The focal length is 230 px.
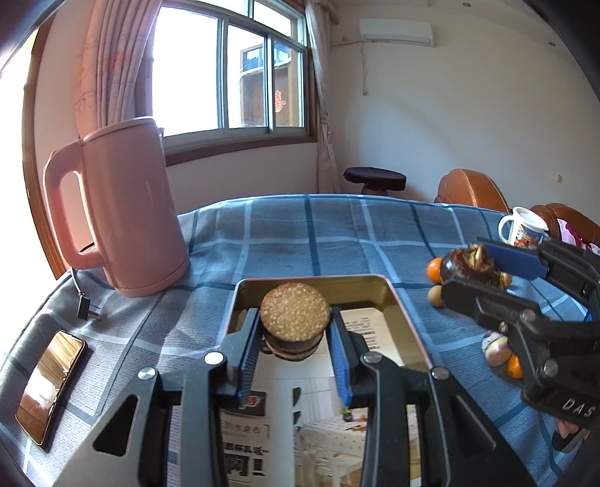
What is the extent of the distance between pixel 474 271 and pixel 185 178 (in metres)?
1.217

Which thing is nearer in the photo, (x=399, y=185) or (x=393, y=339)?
(x=393, y=339)

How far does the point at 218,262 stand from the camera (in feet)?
1.062

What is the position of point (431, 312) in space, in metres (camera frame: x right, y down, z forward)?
(0.163, 0.066, 0.230)

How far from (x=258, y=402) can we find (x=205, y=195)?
4.001 feet

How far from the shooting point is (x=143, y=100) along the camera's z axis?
0.667 meters

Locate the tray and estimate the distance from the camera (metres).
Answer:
(402,317), 0.173 metres

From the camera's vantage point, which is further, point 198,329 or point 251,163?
point 251,163

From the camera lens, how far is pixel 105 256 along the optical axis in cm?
22.8

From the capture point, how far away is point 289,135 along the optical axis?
1785 millimetres

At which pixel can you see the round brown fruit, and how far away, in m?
(295, 314), 0.106 m

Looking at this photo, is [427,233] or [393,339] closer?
[393,339]

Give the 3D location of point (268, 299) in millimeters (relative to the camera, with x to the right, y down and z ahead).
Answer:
(-12, 22, 112)

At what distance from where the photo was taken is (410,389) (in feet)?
0.205

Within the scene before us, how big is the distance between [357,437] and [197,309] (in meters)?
0.211

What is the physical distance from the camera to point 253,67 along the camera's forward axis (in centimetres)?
126.9

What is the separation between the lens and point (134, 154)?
0.204 m

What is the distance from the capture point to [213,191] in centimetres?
123.3

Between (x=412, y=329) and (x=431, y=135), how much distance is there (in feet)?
8.108
